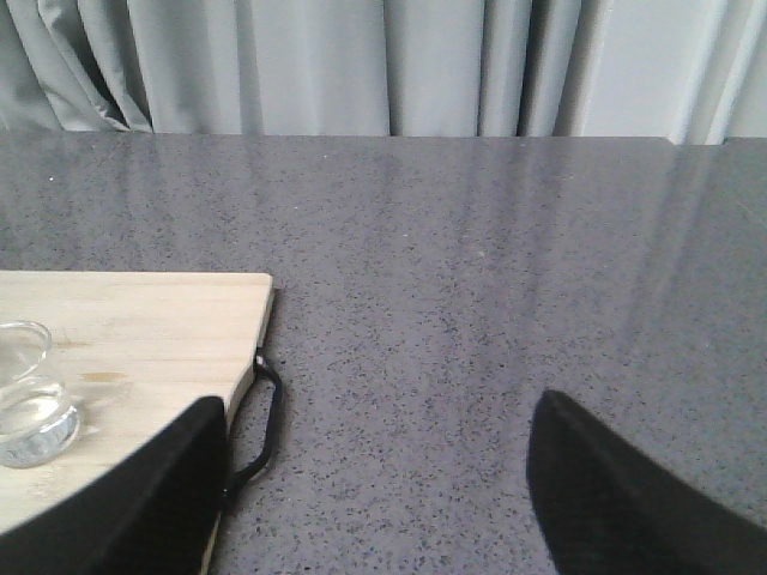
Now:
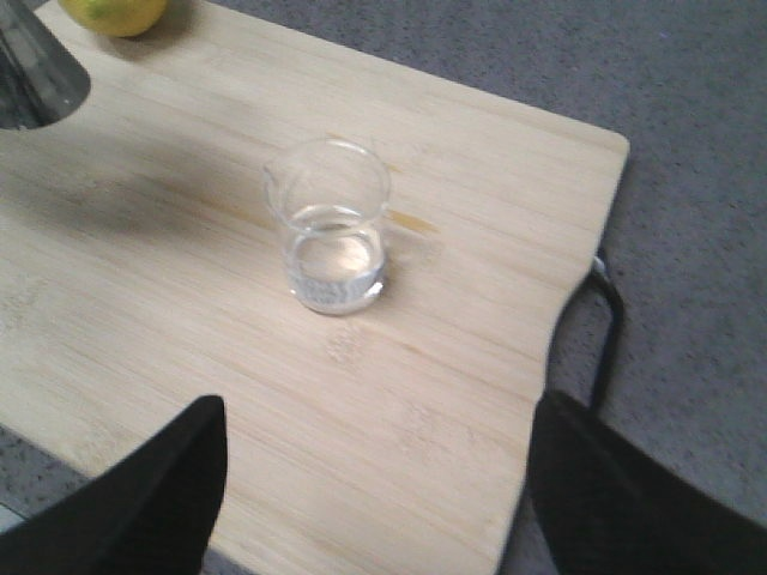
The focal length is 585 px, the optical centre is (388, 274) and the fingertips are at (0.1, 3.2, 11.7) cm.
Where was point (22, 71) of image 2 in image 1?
out of view
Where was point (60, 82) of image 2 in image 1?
out of view
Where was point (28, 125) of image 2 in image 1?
out of view
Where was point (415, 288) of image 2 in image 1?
[110, 421]
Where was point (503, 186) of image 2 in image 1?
[179, 329]
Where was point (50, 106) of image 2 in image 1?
out of view
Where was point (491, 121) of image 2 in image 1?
[165, 290]
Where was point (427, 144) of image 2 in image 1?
[112, 319]
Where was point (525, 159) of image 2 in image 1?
[194, 307]
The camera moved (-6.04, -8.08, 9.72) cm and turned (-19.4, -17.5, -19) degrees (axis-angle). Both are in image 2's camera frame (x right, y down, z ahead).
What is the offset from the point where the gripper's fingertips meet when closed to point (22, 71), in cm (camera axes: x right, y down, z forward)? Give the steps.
Match in image 1: out of view, so can't triangulate
Estimated depth ≈ 21.5 cm
Right of the camera ≈ -13.3 cm
Down from the camera ≈ -7.4 cm
Offset = (right, down, depth) − fingertips = (-13.3, -7.4, 21.5) − (0.1, 3.2, 11.7) = (-13.4, -10.6, 9.8) cm
Would closing now pinch that exact spot? no
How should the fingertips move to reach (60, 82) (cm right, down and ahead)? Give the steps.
Match in image 1: out of view, so can't triangulate
Estimated depth ≈ 22.4 cm
Right of the camera ≈ -12.4 cm
Down from the camera ≈ -7.3 cm
Offset = (right, down, depth) − fingertips = (-12.4, -7.3, 22.4) − (0.1, 3.2, 11.7) = (-12.5, -10.5, 10.7) cm
Would closing now pinch that exact spot? no
